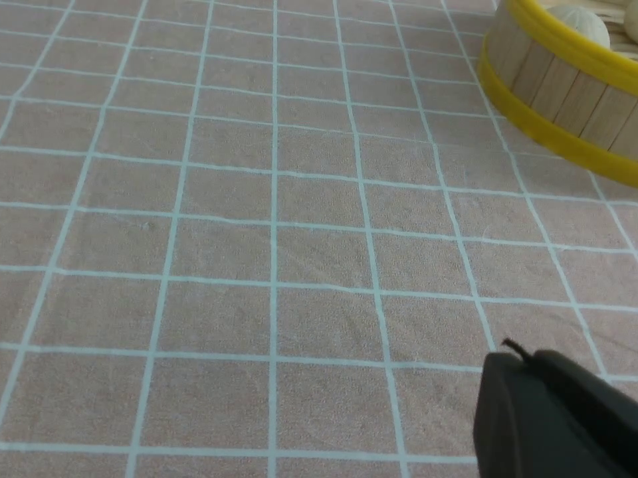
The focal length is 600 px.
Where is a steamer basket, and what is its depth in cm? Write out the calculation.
Location: (581, 99)
Endpoints: (577, 163), (627, 58)
Span in pixels = sqrt((627 - 577)^2 + (163 - 58)^2) = 116 px
Physical span ≈ 6.7 cm
Distance from the camera = focal length * physical span / span in pixels = 600 * 6.7 / 116 = 34.7 cm
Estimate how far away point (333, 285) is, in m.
0.28
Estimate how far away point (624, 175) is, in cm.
36.4
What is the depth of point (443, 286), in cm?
28.6
